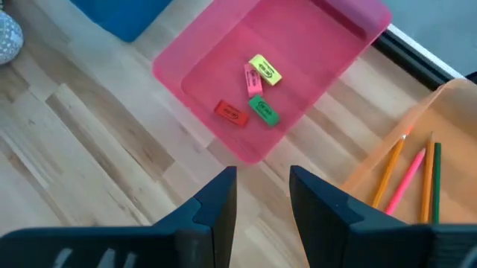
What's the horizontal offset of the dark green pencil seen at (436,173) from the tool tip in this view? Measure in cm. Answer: 24.1 centimeters right
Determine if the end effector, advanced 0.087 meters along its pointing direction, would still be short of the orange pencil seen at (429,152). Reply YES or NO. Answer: YES
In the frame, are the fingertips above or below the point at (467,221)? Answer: above
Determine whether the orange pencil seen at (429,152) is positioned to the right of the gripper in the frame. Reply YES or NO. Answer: YES
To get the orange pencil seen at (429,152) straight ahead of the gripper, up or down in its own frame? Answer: down
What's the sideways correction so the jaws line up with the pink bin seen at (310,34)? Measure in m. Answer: 0.089 meters right
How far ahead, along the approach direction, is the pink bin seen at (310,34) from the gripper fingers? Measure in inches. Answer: around 11.6 inches
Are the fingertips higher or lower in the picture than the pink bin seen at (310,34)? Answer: lower
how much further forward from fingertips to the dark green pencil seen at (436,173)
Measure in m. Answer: around 0.179 meters
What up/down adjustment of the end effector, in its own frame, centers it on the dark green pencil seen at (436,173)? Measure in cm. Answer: 10.1 centimeters down
